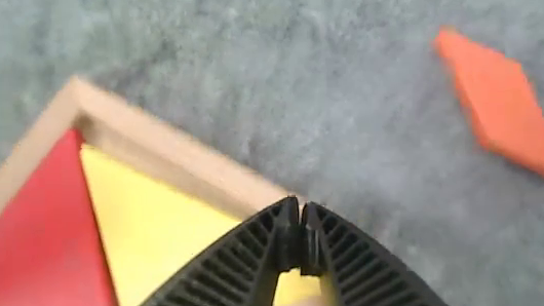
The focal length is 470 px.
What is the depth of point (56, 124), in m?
0.155
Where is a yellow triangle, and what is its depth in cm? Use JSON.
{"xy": [171, 243], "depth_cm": 15.2}
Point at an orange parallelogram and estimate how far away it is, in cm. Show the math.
Location: (501, 104)
Edge pixels: (471, 119), (533, 90)
Apparent size = sqrt((533 - 471)^2 + (119 - 90)^2) = 68 px
Actual size: about 2.8 cm
Distance = focal length * actual size / apparent size = 470 * 2.8 / 68 = 19.4 cm
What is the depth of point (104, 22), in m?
0.177
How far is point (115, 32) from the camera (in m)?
0.176
